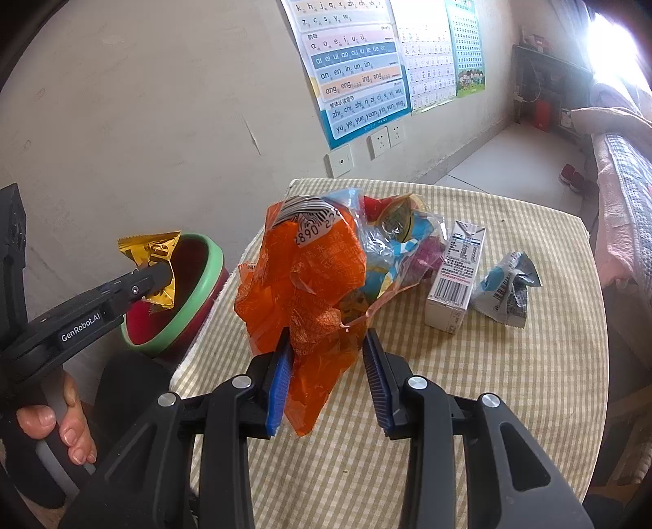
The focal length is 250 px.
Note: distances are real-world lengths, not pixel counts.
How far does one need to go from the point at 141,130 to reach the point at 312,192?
1.253 feet

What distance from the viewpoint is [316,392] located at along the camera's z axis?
109 millimetres

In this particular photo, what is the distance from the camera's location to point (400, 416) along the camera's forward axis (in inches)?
2.53

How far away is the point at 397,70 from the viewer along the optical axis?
0.591m

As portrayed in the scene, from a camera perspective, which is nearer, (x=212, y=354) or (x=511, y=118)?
(x=212, y=354)

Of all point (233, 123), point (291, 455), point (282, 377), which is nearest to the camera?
point (282, 377)

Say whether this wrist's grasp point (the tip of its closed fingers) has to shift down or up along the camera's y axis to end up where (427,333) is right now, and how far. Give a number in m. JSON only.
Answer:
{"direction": "down", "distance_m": 0.023}

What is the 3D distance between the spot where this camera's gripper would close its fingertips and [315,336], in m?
0.031

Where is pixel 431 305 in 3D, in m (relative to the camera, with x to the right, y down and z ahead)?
(0.094, 0.028, 0.210)

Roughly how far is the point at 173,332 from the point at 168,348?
31 millimetres

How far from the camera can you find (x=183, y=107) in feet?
1.188

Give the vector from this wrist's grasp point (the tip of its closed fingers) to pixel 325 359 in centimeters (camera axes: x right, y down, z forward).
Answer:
(-0.2, 0.1, -2.3)

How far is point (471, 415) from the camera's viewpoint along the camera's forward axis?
6.1 centimetres

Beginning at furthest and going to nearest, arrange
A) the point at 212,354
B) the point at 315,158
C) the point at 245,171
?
the point at 315,158 > the point at 245,171 > the point at 212,354

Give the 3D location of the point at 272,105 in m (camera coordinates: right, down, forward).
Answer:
(-0.126, -0.394, 0.476)

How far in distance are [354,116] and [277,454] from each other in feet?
2.553

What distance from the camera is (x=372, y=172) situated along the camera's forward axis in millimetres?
792

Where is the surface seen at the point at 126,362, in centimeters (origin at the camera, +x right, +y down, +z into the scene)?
(-27.0, 11.9, 24.3)

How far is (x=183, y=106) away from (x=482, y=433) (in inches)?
23.53

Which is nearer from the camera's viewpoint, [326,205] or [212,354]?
[326,205]

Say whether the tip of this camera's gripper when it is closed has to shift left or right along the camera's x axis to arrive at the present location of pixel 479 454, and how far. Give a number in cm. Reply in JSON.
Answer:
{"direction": "right", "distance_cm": 4.2}

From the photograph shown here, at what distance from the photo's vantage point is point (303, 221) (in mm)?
100

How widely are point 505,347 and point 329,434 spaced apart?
19.5 cm

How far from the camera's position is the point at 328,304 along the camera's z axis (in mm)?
98

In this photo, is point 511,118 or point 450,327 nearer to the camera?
point 450,327

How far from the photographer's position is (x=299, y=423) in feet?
0.368

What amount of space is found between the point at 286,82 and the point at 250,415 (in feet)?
2.089
